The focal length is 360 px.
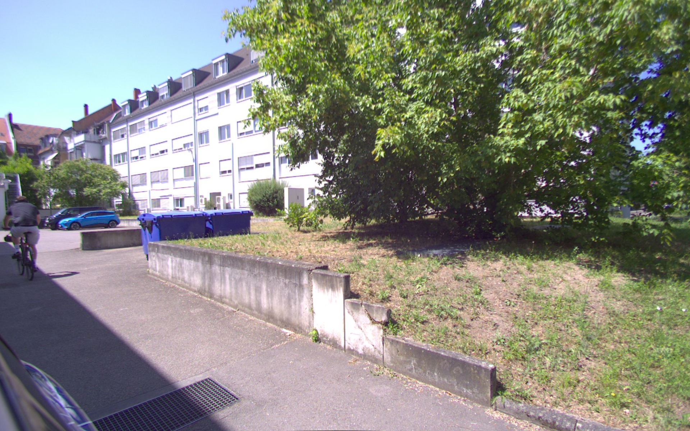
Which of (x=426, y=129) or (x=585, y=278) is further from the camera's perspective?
(x=426, y=129)

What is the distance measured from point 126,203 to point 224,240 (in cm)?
4188

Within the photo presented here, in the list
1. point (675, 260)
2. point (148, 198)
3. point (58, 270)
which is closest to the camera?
point (675, 260)

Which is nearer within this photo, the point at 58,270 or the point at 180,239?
the point at 180,239

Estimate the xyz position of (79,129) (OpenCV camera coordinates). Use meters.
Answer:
(-41.61, -13.27, 57.35)

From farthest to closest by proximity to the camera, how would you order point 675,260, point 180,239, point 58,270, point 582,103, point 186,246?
point 58,270 → point 180,239 → point 186,246 → point 675,260 → point 582,103

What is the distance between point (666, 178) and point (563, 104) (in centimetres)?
245

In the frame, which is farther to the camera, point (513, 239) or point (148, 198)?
point (148, 198)

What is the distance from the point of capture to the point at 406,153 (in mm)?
5322

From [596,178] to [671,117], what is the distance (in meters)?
2.12

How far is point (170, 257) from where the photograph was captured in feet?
22.6

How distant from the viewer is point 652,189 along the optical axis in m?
5.22

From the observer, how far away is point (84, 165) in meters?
42.5

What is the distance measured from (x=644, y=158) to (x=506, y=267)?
3040 mm

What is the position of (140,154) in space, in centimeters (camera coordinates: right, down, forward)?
(-2418, -709, 4352)

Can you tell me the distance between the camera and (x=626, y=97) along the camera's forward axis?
3575 mm

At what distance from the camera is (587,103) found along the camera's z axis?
3700mm

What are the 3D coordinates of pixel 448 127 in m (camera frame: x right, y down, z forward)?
(1.49, -1.16, 4.90)

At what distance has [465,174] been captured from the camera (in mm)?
5521

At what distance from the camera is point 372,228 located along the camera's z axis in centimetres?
950

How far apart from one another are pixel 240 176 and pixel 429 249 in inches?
1122

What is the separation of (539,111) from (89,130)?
70.2 m

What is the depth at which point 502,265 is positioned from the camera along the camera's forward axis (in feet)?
14.4
